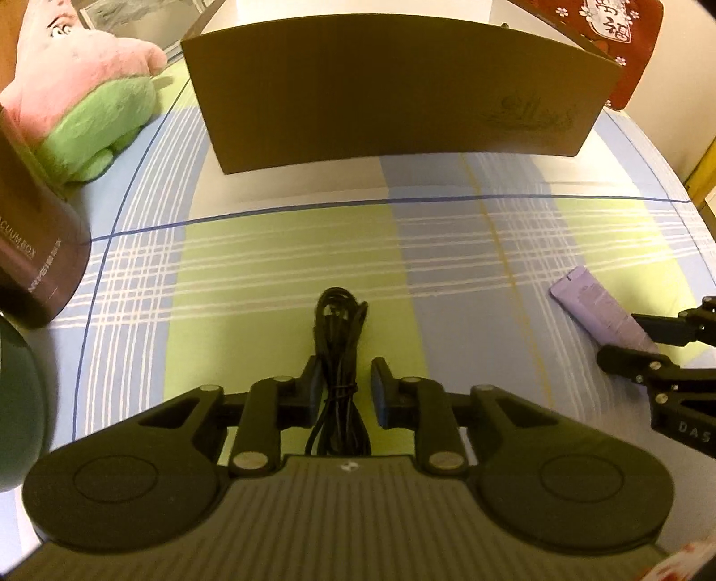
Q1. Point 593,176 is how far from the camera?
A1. Point 593,176 sits about 25.6 cm away.

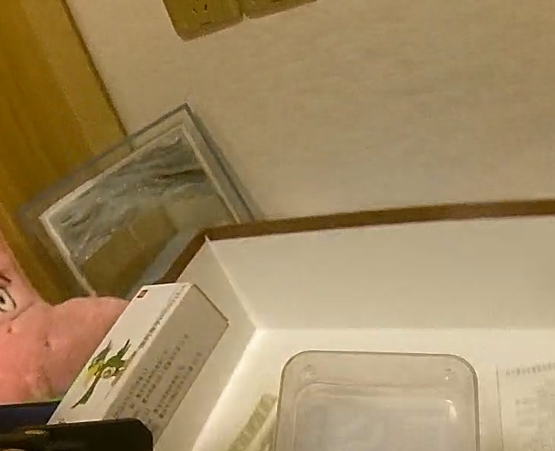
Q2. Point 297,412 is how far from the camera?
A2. Point 297,412 sits about 13.6 cm away.

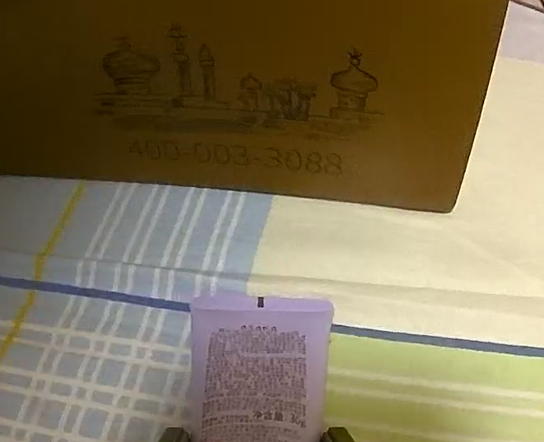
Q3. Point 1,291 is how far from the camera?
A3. Point 1,291 sits about 20.4 cm away.

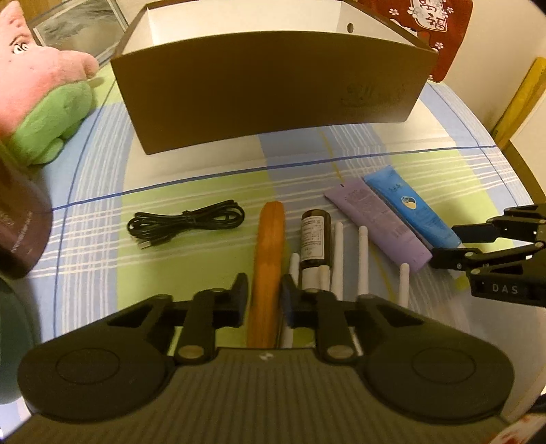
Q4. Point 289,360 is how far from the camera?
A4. Point 289,360 sits about 5.8 cm away.

